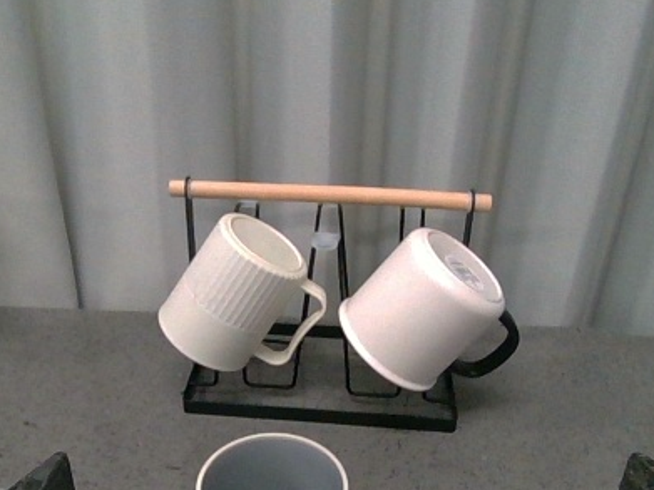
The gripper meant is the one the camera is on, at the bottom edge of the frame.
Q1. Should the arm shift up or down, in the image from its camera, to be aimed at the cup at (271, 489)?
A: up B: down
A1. B

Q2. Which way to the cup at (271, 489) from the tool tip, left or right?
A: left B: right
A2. A

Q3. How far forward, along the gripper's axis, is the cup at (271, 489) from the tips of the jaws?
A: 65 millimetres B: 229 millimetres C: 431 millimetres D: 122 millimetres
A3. B

